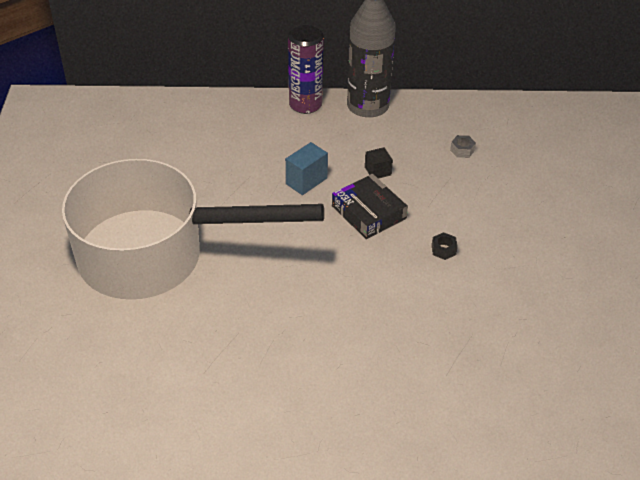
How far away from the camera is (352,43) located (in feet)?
4.691

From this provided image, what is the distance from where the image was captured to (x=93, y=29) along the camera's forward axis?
1.855 meters

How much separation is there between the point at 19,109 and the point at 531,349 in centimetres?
87.2

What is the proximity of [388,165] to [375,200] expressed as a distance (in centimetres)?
8.4

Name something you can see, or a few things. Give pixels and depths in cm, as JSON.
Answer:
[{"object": "block", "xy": [306, 168], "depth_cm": 134.8}, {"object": "can", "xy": [305, 68], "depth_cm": 144.5}]

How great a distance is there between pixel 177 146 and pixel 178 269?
0.923ft

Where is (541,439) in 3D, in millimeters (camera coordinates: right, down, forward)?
(254, 229, 1101)

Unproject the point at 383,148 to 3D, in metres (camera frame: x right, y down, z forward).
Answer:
(0.093, -0.134, 1.408)

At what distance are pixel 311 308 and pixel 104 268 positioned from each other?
26.6 cm

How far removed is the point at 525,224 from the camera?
134.5 centimetres

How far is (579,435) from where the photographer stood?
3.625ft

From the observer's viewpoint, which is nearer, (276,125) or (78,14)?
(276,125)

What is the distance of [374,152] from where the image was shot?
4.599ft

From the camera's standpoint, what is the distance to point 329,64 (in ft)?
6.276

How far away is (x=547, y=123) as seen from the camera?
59.17 inches

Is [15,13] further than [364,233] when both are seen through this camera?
Yes

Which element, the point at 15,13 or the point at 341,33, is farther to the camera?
the point at 15,13

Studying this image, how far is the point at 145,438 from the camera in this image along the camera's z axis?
1.095m
